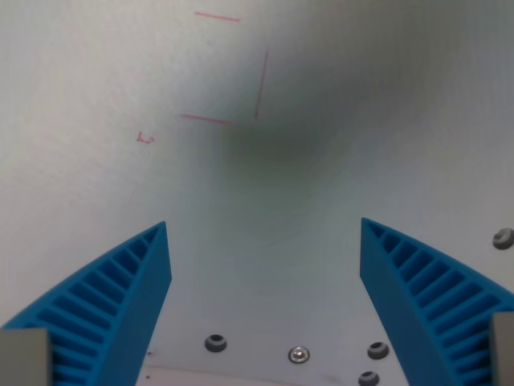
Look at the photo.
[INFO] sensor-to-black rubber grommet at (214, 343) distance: 0.402m.
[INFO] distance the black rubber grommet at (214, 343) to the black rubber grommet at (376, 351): 0.134m.
